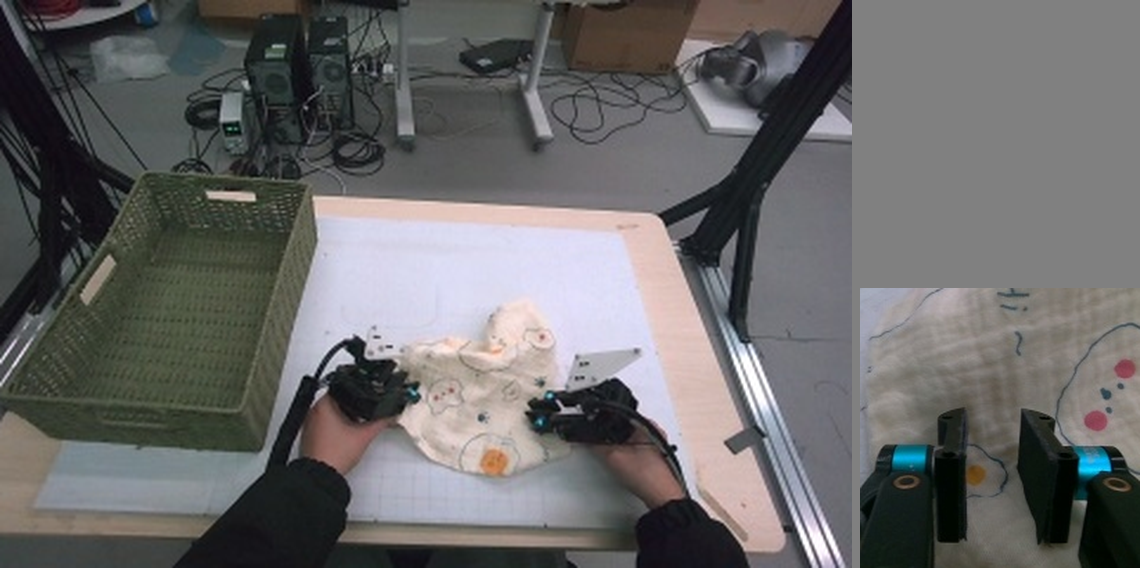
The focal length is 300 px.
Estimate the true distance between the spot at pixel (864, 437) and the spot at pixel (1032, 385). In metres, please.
About 0.066 m.
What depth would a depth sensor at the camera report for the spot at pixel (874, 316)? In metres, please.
About 0.133 m.
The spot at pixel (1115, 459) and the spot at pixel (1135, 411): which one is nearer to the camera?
The spot at pixel (1115, 459).
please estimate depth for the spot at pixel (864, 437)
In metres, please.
About 0.108 m.
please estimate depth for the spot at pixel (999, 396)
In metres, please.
About 0.108 m.
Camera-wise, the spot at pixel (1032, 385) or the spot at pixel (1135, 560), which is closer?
The spot at pixel (1135, 560).
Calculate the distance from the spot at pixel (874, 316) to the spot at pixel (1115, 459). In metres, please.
About 0.118 m.
